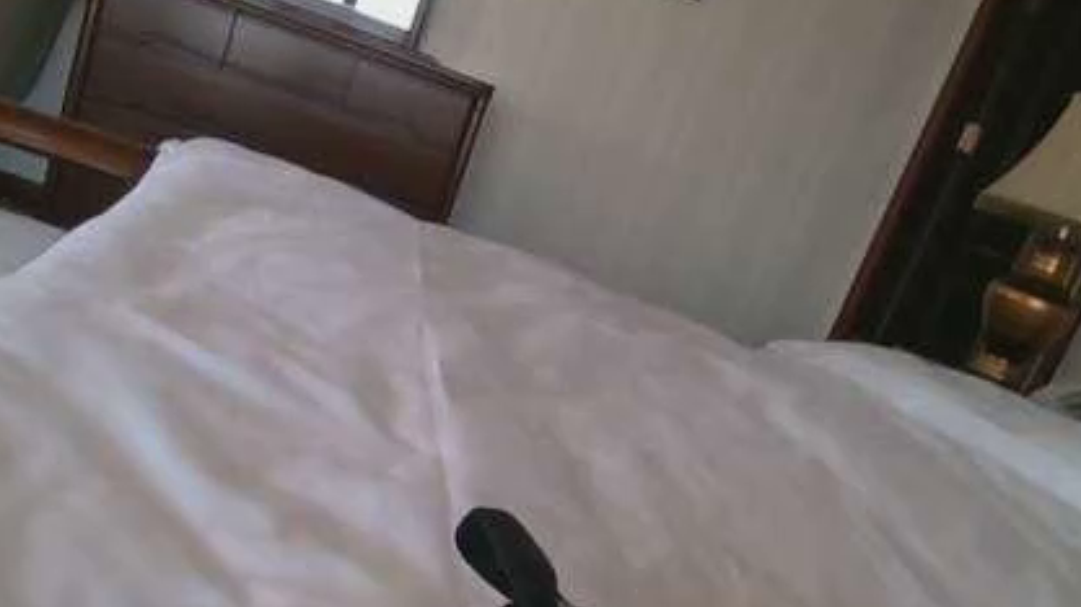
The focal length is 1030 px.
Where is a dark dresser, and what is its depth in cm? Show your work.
Position in the image: (180, 58)
Opposite edges: (85, 31), (469, 155)
Span in the image = sqrt((469 - 85)^2 + (155 - 31)^2) = 404 px
Physical span ≈ 111.7 cm
Depth = focal length * physical span / span in the image = 1030 * 111.7 / 404 = 284.8 cm
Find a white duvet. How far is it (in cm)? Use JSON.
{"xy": [156, 478], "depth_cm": 43.5}
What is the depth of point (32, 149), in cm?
149.2
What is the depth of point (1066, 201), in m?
2.310
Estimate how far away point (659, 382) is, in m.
1.001
